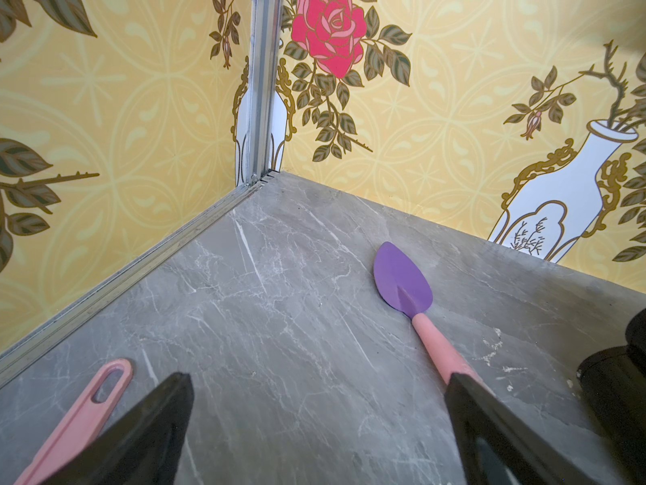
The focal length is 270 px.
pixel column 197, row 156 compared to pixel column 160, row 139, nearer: pixel column 160, row 139
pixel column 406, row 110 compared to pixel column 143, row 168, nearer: pixel column 143, row 168
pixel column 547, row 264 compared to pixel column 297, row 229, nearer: pixel column 297, row 229
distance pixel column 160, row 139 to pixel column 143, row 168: 4 cm
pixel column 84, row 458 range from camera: 6 cm
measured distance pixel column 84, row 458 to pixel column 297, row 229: 34 cm
